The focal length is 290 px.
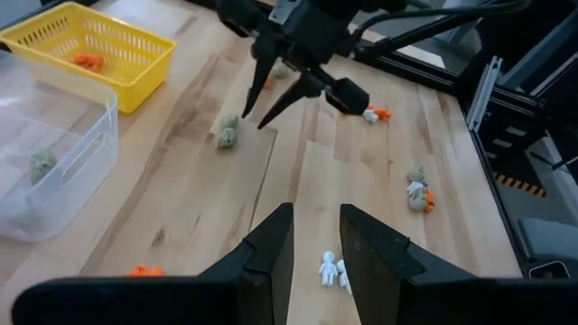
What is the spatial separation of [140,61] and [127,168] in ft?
0.590

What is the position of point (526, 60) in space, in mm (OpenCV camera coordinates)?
(1626, -724, 2007)

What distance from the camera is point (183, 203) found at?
1.034 ft

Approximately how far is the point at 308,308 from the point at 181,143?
0.241 meters

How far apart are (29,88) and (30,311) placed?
0.436 metres

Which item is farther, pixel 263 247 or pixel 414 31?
pixel 414 31

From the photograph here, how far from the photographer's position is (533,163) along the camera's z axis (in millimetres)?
2200

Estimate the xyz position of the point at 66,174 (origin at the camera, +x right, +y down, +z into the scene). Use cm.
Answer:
(-18.4, 0.8, 23.6)

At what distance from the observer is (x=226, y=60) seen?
49.4cm

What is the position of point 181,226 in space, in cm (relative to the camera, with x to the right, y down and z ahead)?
(-11.3, 6.2, 29.9)

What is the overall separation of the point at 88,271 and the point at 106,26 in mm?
324

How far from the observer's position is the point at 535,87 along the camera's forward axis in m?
2.141

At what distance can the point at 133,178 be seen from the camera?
31.7cm

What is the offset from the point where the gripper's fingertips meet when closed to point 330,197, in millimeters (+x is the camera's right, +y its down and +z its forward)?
(39, 22, 266)

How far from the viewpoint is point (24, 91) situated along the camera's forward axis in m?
0.344

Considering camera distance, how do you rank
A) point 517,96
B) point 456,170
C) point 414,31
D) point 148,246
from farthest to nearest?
point 517,96
point 414,31
point 456,170
point 148,246

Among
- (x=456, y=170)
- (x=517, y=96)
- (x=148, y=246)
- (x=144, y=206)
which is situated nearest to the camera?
(x=148, y=246)

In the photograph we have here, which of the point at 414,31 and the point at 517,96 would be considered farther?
the point at 517,96

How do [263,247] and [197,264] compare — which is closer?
[263,247]

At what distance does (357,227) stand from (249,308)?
0.053m

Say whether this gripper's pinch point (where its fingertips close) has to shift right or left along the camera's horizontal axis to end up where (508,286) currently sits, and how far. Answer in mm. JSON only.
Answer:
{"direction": "right", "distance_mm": 16}

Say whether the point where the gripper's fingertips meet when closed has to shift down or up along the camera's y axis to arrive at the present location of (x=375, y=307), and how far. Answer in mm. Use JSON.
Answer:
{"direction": "down", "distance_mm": 17}

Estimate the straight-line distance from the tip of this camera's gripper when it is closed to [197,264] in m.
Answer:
0.212

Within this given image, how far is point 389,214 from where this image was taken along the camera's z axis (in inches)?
15.16

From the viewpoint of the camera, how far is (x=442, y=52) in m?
2.977

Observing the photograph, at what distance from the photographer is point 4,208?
206 millimetres

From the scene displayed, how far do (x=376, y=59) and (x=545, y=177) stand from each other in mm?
2315
